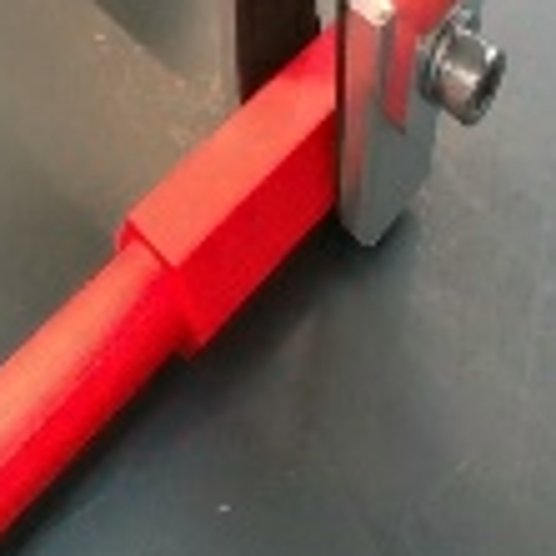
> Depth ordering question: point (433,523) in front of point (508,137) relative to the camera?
Yes
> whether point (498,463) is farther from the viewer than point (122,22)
No
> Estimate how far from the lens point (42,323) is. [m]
Looks like 0.140 meters.
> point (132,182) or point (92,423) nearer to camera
It's point (92,423).
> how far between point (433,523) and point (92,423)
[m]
approx 0.056 meters
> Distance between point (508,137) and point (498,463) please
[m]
They're about 0.057 meters apart.
